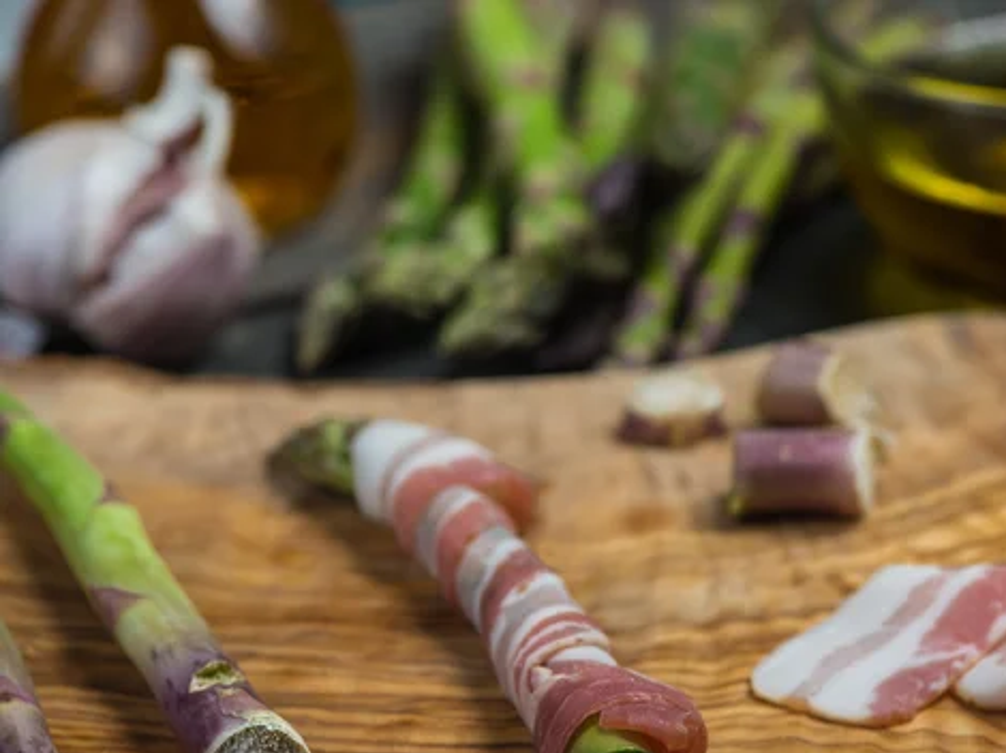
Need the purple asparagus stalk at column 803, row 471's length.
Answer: 2.7 centimeters
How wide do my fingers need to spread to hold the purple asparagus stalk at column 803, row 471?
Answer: 1.6 centimeters
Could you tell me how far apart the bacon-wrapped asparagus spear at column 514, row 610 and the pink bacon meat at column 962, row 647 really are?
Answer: 7.8 centimeters
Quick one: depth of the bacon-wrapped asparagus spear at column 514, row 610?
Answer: 44.4 centimeters
